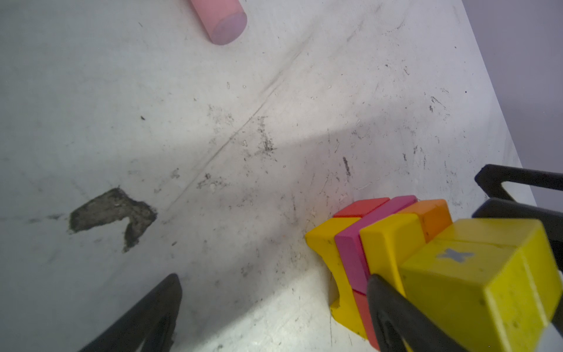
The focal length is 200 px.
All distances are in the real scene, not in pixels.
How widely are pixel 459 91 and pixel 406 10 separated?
13.8 cm

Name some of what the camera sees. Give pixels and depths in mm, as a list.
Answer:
- tower (396, 243): 90 mm

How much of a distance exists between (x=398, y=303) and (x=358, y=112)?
5.98 inches

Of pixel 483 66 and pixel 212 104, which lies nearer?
pixel 212 104

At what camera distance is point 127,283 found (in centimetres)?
9.2

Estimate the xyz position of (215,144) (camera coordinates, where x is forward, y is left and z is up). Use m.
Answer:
(0.121, 0.037, 0.017)

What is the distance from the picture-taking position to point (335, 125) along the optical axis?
169 mm

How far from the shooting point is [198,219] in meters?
0.109

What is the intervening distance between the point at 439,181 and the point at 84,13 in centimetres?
32.4

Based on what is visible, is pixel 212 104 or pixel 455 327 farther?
pixel 212 104

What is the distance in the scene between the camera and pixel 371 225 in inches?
4.12

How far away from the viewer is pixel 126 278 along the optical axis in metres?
0.092

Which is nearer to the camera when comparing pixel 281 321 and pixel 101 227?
pixel 101 227

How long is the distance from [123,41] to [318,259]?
0.557ft

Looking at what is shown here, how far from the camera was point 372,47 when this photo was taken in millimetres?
213

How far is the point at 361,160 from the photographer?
0.175 metres

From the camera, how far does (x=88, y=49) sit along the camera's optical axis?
0.100 m

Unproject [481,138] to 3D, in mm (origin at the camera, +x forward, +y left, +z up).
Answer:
(303, -314, 51)
